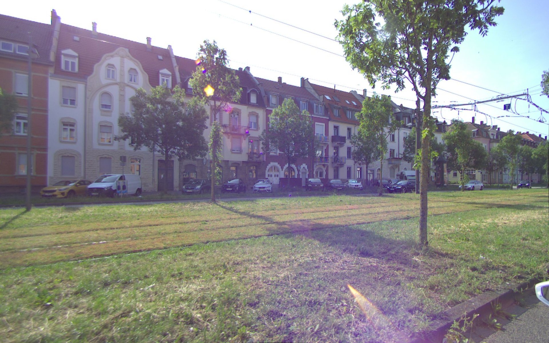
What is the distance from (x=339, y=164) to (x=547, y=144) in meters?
30.7

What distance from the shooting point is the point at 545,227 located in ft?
23.2

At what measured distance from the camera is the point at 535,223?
25.6ft

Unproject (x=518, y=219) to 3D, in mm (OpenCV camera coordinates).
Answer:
(7309, 1350, 8510)

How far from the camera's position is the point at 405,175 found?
1675 inches

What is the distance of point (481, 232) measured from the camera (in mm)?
6812

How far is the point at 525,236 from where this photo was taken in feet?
20.6

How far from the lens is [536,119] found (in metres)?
19.9

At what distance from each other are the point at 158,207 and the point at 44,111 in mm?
23693

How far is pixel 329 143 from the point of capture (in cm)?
4681

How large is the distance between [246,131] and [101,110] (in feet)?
54.1

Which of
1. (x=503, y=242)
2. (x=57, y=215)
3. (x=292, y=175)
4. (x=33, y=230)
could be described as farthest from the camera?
(x=292, y=175)

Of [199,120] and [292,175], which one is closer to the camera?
[199,120]

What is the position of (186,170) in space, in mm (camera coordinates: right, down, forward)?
(-12417, -406, 38690)

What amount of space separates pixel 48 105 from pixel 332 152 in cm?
3734

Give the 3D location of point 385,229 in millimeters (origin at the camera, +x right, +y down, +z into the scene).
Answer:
(2817, 1380, 7283)

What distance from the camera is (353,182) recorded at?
33.9 metres

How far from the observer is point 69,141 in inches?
1092

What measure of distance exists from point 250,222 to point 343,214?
371 cm

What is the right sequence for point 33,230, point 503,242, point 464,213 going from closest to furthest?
point 503,242 < point 33,230 < point 464,213

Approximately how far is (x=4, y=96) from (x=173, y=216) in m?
17.8

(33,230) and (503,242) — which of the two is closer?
(503,242)

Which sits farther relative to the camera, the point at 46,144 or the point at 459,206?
the point at 46,144
